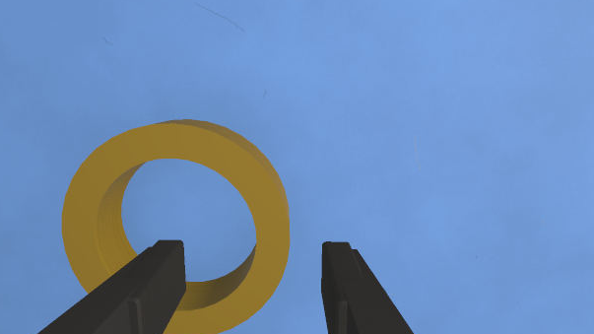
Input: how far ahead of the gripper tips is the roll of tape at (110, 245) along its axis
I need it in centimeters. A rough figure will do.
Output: roughly 6 cm
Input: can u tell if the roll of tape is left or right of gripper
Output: left
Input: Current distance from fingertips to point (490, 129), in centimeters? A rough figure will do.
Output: roughly 14 cm
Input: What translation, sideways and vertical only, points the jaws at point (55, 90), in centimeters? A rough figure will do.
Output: left 11 cm, then up 5 cm
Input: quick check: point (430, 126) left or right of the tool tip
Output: right
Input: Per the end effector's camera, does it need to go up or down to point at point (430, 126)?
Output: up
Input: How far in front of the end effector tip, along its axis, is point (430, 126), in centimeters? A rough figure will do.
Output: roughly 8 cm
